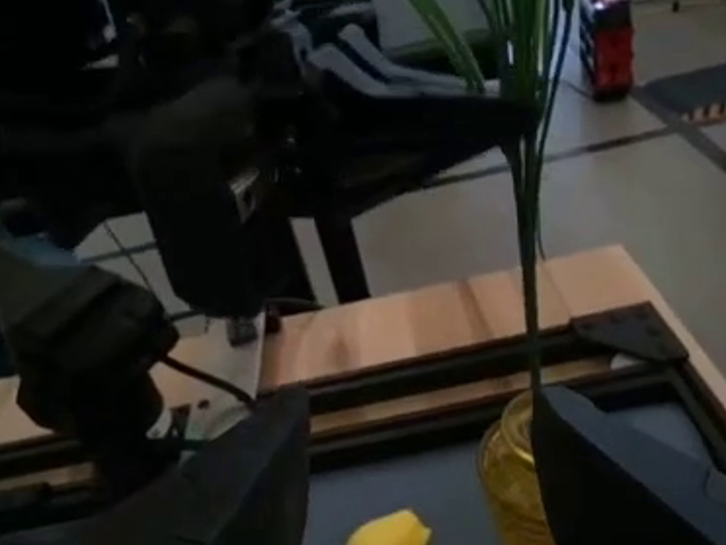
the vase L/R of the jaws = right
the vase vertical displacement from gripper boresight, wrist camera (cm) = down 12.7
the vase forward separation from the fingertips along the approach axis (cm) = 15.7
